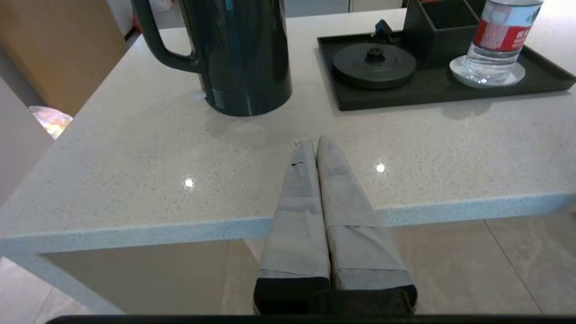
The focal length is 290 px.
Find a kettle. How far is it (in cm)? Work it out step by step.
Pixel: (243, 54)
Opposite edges: (156, 58), (288, 58)
Apparent span = 288 - 156 = 132 px
Actual span: about 18.1 cm
Depth = focal length * actual span / apparent span = 290 * 18.1 / 132 = 39.8 cm
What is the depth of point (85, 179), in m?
0.38
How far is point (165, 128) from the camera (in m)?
0.45
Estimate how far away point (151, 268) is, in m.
0.60
